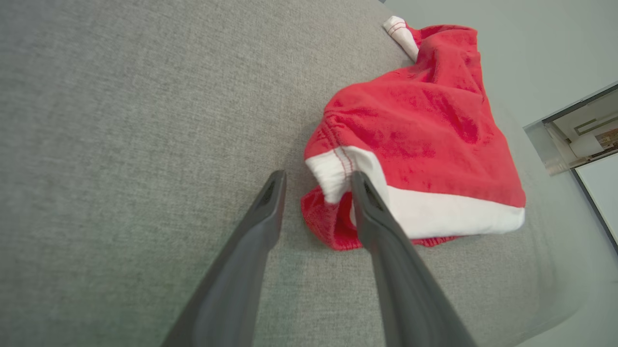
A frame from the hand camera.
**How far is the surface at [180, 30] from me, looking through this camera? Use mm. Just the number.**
125

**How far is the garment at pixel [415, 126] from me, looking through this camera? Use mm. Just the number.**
137

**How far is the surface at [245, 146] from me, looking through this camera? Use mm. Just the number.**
121

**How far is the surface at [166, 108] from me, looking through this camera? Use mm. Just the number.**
107

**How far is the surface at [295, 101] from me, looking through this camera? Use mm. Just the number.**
149

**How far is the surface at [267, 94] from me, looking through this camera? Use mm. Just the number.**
140

